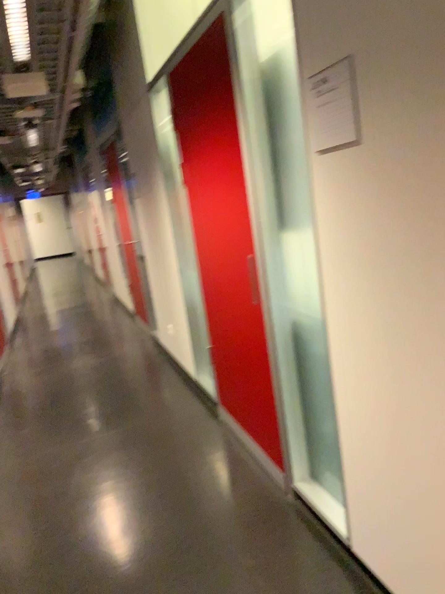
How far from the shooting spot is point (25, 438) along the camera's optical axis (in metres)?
3.27

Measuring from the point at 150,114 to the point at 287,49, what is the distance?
1993 mm

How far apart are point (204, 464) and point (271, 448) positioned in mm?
395

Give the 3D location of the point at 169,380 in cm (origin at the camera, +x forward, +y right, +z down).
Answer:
(400, -42, 73)

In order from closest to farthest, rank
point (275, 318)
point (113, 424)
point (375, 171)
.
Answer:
1. point (375, 171)
2. point (275, 318)
3. point (113, 424)

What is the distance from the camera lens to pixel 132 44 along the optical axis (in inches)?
136

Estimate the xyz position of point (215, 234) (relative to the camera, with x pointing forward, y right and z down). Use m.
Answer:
(2.69, -0.03, -0.31)

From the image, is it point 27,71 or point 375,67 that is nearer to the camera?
point 375,67

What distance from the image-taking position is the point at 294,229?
1984 millimetres

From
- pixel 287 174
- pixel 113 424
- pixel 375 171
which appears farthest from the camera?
pixel 113 424

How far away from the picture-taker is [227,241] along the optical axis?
2.53 meters

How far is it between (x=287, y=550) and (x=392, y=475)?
71 cm

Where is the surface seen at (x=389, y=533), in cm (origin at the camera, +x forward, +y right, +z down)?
(157, 53, 77)

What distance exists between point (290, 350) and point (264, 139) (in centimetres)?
89

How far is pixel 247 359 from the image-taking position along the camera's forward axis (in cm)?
256

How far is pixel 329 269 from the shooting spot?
162 cm

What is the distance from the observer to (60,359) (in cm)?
491

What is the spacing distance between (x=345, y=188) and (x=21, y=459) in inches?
102

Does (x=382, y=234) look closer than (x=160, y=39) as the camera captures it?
Yes

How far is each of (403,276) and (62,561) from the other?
5.97 ft

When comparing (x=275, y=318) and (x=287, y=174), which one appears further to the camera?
(x=275, y=318)

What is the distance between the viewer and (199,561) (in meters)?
1.95

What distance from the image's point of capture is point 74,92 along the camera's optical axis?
11.9 ft
